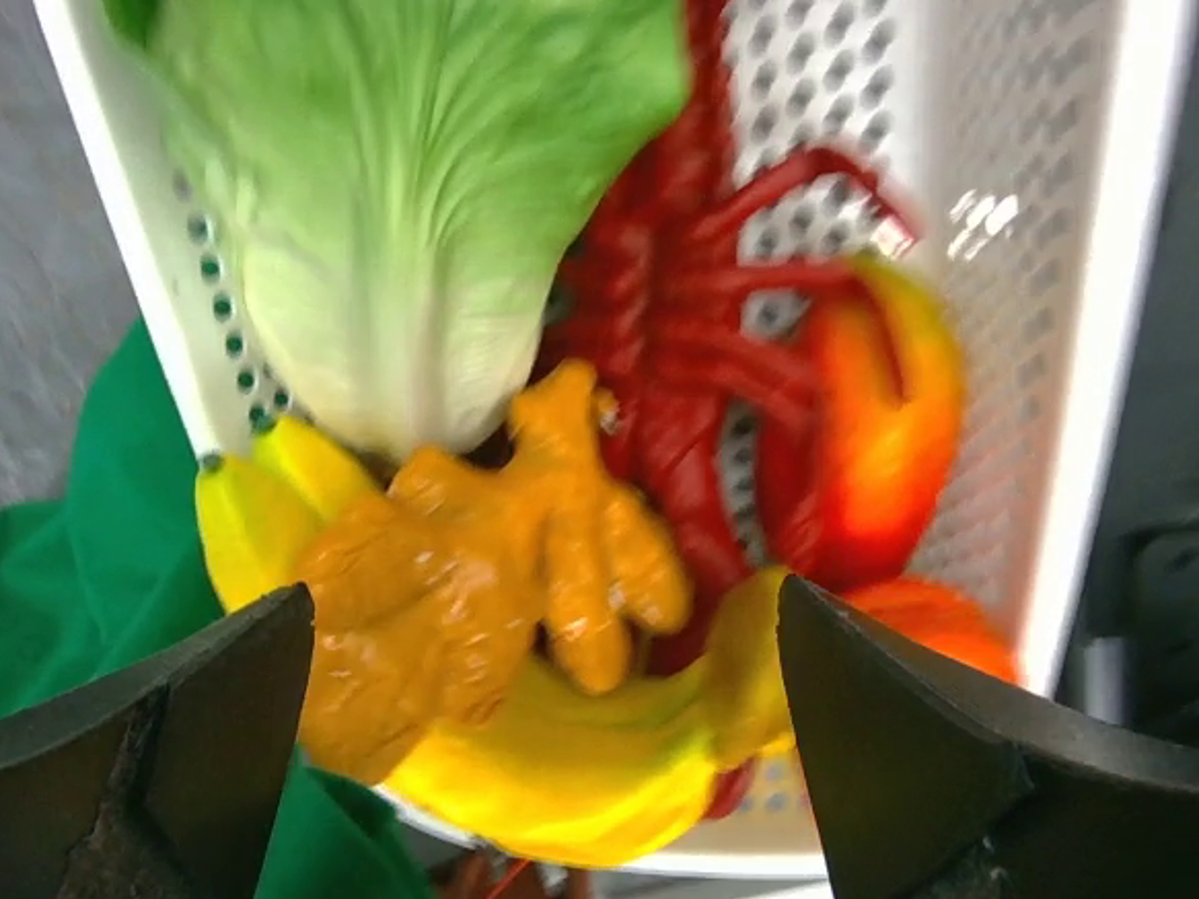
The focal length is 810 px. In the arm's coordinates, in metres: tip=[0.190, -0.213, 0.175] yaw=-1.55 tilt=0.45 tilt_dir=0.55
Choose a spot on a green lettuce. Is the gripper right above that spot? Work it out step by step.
Green lettuce: pixel (397, 159)
Spot straight below the gripper: (635, 389)
Gap right in the image ~ -0.047 m
Gap up in the image ~ 0.070 m
Image right, in the arm's axes = (cos(yaw), sin(yaw)) = (cos(-1.55), sin(-1.55)) = (0.021, -1.000)
Image up, in the arm's axes = (-sin(yaw), cos(yaw)) = (1.000, 0.021)
Move = gap right * image right + gap up * image up = -0.047 * (0.021, -1.000) + 0.070 * (1.000, 0.021) = (0.069, 0.048) m
Goal = tip + move = (0.190, -0.213) + (0.069, 0.048) = (0.259, -0.165) m
Length of the move = sqrt(0.069**2 + 0.048**2) = 0.084 m
Lined up (within 0.02 m)? 0.084 >= 0.02, so no
